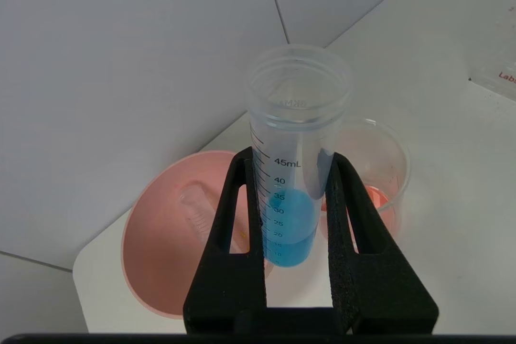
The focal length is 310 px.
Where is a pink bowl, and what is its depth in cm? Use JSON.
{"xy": [162, 247], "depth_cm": 31.0}
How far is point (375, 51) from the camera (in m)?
0.397
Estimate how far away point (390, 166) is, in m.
0.317
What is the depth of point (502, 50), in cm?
29.3
